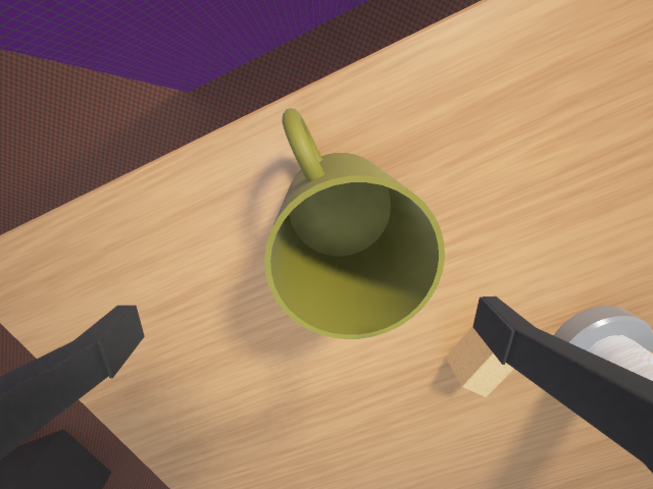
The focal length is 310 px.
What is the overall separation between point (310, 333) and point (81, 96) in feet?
4.042

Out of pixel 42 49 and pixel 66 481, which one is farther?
pixel 66 481

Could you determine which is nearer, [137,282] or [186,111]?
[137,282]

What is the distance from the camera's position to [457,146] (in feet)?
0.789

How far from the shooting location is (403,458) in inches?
14.86

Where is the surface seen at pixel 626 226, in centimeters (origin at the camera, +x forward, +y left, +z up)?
(27.0, -26.5, 1.6)

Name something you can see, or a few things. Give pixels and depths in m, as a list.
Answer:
- mug (350, 245): 0.265 m
- box (476, 365): 0.279 m

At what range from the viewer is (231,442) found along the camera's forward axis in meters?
0.358

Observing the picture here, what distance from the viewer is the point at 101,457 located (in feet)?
5.527

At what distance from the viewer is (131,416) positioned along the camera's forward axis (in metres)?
0.337

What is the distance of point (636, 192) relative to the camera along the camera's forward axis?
259mm

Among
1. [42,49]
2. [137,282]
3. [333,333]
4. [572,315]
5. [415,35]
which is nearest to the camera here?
[333,333]

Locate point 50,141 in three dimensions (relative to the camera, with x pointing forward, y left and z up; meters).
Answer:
(1.075, 0.970, 0.364)

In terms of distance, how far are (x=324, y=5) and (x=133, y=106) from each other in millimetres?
711

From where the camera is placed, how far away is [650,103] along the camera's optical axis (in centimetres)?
23.3

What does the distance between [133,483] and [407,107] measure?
244.7 cm

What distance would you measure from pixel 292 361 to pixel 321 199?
0.570ft

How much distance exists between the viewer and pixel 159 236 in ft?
0.856
